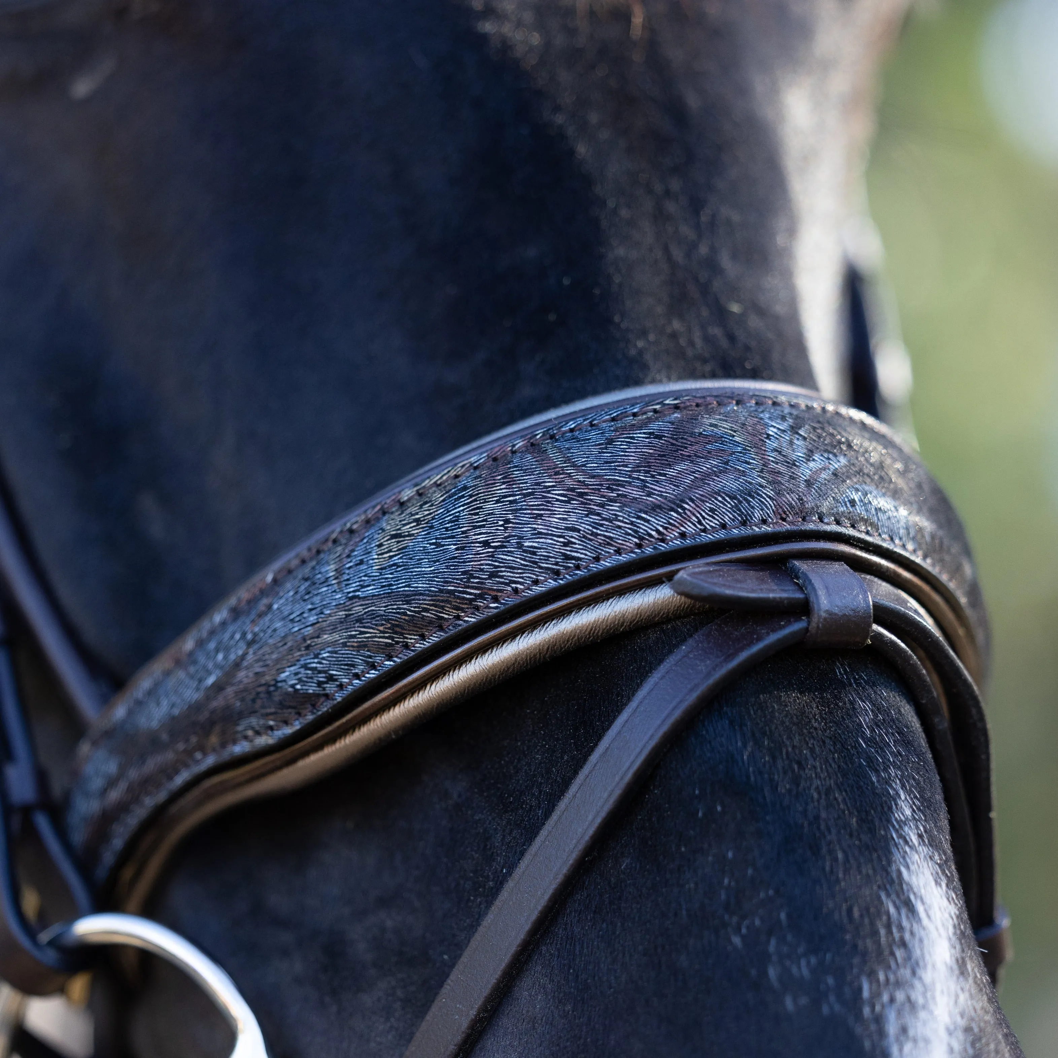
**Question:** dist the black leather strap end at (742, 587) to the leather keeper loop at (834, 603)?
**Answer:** about 1.9 cm

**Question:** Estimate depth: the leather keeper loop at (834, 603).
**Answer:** about 34.9 cm

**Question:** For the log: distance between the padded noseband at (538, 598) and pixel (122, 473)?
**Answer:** about 13.7 cm

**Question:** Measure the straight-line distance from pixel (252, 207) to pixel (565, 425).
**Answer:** about 10.3 cm

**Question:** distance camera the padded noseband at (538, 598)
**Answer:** about 35.7 cm

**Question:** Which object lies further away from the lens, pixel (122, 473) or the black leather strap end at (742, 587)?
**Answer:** pixel (122, 473)

